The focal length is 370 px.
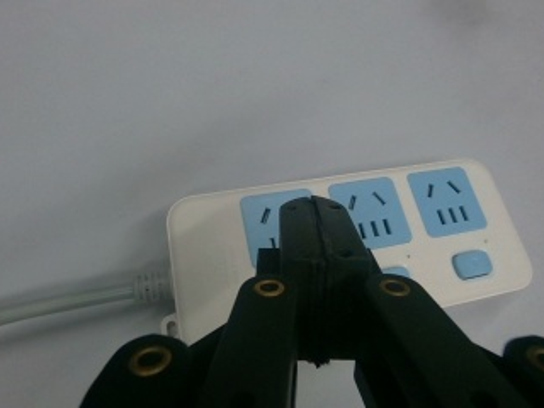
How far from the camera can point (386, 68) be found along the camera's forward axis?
252mm

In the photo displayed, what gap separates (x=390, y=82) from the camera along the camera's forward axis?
0.248 meters

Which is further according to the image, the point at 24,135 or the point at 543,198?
the point at 543,198

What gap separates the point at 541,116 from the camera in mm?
253

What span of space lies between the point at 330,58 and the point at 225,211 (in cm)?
14.4

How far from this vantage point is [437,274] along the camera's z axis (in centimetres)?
16.8

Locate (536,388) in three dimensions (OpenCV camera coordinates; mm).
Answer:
(38, 26, 52)

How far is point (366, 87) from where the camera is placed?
9.59 inches

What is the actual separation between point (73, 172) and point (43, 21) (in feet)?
0.363

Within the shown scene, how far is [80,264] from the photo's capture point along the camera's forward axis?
182 millimetres

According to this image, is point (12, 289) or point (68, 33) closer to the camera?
point (12, 289)

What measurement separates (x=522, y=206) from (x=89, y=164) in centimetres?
25.6

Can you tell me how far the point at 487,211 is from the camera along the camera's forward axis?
0.604 ft

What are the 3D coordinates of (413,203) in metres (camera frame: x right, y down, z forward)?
(0.069, 0.000, 0.180)

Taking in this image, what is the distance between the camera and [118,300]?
0.527 feet

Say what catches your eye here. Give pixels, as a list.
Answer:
- grey cord (28, 308)

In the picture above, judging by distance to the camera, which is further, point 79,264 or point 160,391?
point 79,264

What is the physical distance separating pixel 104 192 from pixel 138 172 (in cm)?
2.0
